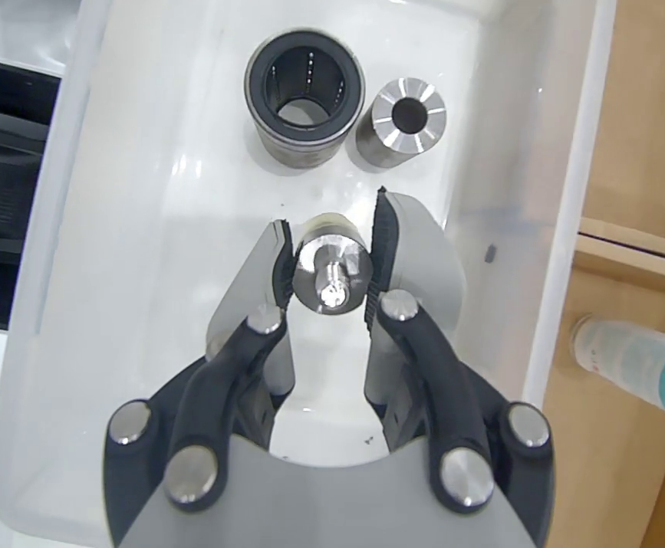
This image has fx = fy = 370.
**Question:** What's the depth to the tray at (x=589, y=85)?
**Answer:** 13.0 centimetres

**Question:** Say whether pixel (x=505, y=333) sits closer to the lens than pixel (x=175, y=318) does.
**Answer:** Yes

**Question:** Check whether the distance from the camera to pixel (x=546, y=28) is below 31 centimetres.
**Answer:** Yes

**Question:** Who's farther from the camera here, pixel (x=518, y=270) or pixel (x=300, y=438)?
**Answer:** Pixel (x=300, y=438)

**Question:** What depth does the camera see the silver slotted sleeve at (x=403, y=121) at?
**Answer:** 17.9 centimetres

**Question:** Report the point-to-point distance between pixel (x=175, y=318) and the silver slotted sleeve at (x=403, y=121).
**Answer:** 17.3 centimetres

